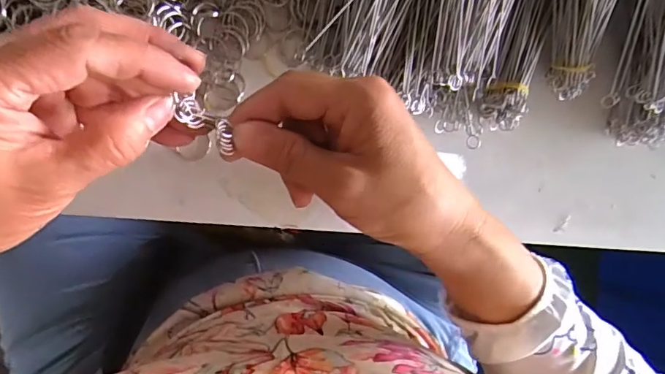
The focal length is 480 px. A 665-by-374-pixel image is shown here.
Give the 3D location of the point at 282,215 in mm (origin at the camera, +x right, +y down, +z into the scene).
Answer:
(-37, 21, 355)

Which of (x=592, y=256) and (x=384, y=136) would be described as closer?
(x=384, y=136)

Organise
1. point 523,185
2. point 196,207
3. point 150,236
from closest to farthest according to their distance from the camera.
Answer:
point 196,207 → point 523,185 → point 150,236

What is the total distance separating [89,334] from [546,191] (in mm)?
401

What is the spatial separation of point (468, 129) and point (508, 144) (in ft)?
0.146

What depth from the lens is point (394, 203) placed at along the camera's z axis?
211mm

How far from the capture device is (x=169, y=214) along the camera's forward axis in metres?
0.362

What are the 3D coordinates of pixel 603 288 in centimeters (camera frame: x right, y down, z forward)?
(57.5, 21.4, 102.4)

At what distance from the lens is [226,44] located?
348 mm

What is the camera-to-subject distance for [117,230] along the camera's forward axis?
16.69 inches

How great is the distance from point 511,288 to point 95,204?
300mm

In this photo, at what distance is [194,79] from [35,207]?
0.262ft

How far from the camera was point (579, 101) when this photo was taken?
1.248 feet

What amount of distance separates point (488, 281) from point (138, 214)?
0.259m

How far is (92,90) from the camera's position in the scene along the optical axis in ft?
0.691

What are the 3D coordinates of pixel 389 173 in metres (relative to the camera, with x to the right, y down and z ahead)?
(0.025, -0.006, 0.209)

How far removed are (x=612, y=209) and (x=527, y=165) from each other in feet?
0.270

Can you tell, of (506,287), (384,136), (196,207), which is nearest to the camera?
(384,136)

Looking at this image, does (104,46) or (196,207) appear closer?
(104,46)

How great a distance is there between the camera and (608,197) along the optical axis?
405 mm

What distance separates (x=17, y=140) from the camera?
17.9 centimetres

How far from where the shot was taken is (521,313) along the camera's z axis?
0.804 feet

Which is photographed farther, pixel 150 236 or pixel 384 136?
pixel 150 236
